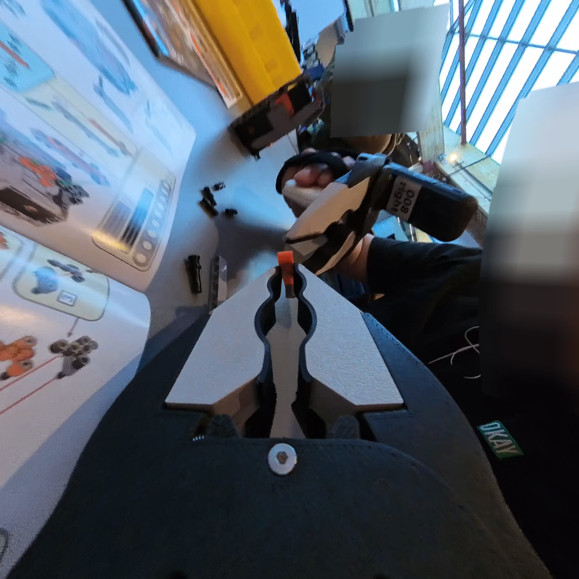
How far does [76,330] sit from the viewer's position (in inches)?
2.99

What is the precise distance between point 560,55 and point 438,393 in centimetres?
700.3

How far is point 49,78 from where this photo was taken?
0.111 m

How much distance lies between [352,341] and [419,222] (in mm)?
215

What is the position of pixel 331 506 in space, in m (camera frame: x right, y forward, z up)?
(0.008, 0.044, -0.039)

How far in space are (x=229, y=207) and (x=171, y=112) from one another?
8.3 centimetres

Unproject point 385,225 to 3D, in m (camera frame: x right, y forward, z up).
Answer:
(1.862, 4.723, 1.240)

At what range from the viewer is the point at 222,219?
21.3 centimetres

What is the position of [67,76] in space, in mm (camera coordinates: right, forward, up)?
(-111, 122, 107)

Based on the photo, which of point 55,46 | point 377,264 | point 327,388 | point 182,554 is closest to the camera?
point 182,554

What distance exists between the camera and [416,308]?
390 mm

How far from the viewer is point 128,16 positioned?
0.641 feet

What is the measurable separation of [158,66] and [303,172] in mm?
151

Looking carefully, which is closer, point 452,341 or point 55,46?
point 55,46

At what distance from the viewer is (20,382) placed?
6.3 cm

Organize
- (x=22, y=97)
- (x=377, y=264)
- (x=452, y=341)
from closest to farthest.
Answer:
(x=22, y=97) < (x=452, y=341) < (x=377, y=264)

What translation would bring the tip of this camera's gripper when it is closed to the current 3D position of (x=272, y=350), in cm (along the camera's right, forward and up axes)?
(-1.4, 5.6, -6.7)

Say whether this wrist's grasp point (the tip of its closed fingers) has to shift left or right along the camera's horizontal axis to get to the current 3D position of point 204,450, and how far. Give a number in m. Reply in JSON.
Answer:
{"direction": "left", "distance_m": 0.017}

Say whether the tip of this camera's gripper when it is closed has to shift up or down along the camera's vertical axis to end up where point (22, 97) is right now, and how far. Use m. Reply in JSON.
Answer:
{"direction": "up", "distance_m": 0.061}

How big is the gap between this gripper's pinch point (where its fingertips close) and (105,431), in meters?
0.114

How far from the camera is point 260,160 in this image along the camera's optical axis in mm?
380

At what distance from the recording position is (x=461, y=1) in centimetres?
433.6

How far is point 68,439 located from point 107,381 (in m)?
0.017

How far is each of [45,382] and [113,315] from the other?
26 mm

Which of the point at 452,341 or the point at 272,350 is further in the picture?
the point at 452,341

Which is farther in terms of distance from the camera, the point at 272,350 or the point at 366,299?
the point at 366,299

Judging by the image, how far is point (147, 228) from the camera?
0.124 meters
